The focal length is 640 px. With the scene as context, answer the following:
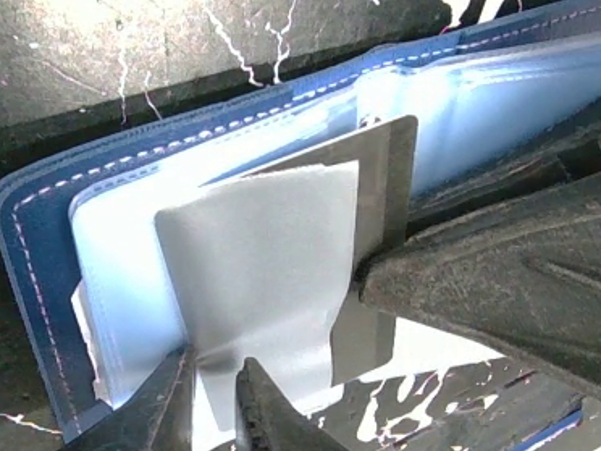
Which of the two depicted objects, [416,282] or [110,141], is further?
[416,282]

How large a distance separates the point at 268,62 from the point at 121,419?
70 millimetres

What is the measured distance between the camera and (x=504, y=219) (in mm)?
132

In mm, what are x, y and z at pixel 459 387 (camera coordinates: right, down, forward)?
(62, 63, 252)

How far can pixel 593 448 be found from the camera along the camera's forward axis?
16.31 inches

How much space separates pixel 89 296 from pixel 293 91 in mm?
55

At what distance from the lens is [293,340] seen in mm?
153

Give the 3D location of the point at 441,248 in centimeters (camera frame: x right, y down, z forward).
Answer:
(2.9, 0.5, 13.5)

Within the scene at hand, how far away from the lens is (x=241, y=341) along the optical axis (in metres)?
0.144

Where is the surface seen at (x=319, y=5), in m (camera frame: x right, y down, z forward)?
(0.003, -0.040, 0.122)

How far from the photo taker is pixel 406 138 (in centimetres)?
13.4

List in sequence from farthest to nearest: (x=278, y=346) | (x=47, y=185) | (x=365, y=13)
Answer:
(x=278, y=346) → (x=365, y=13) → (x=47, y=185)

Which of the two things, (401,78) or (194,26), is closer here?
(194,26)

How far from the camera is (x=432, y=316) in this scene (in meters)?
0.145

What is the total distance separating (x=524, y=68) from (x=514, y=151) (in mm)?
18

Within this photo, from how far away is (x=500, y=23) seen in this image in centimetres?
14.8

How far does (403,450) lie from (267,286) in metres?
0.154

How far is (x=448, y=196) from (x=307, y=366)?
0.177 ft

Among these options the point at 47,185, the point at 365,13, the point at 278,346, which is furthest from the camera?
the point at 278,346

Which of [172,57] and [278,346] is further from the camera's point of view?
[278,346]

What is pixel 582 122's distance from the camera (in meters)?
0.146

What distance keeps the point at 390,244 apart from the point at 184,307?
0.161 feet

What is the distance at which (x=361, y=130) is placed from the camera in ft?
0.425
